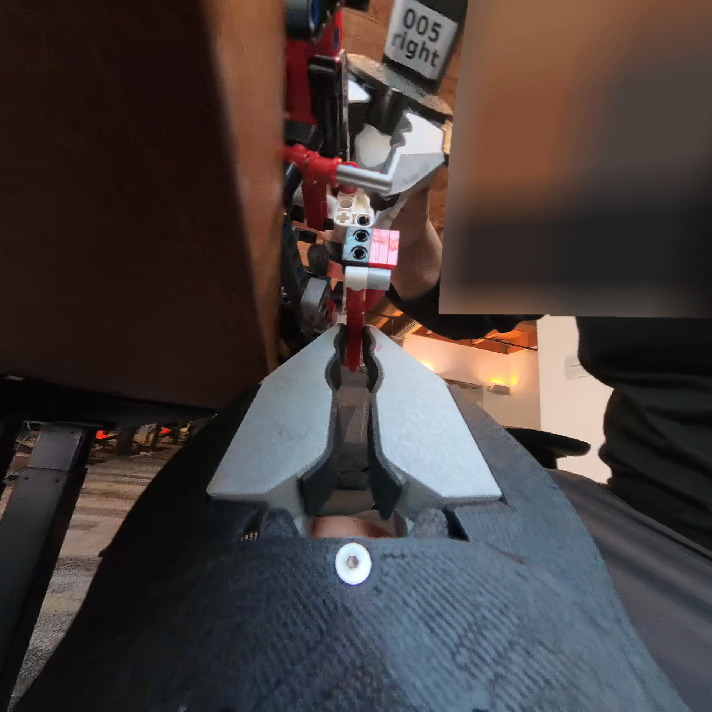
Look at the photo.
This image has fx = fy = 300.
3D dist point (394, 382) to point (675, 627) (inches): 11.1
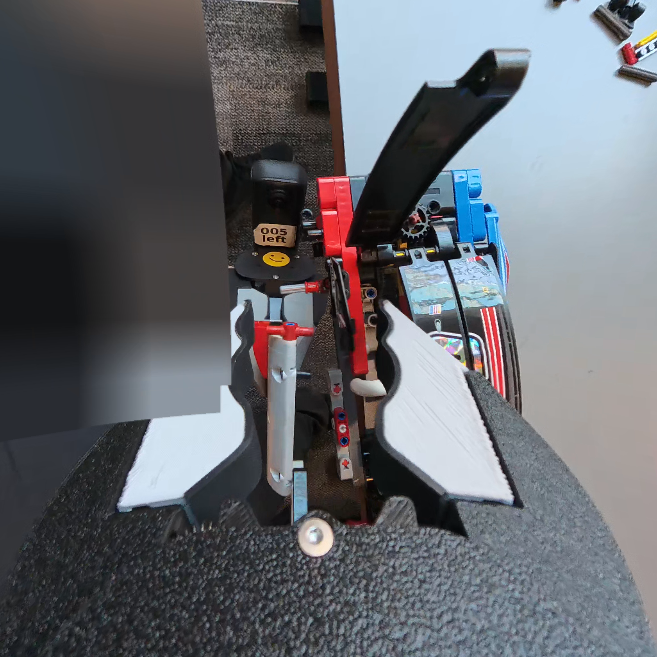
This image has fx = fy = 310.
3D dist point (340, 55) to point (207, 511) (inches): 10.2
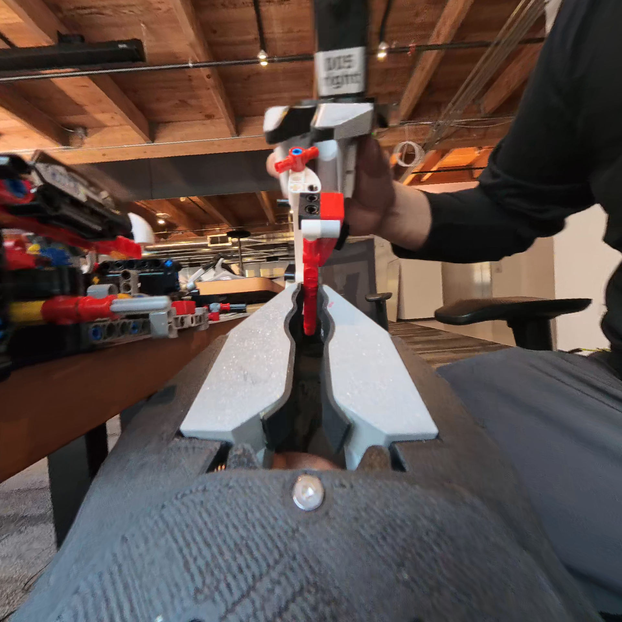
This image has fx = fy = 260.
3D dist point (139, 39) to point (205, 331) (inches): 138.7
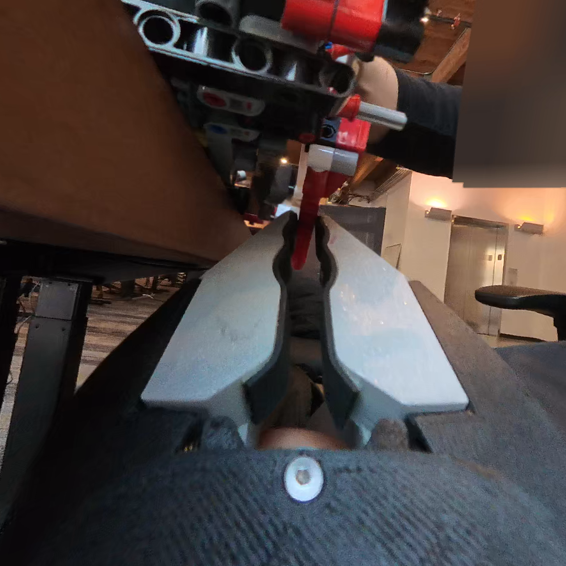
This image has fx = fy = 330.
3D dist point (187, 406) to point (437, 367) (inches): 2.0
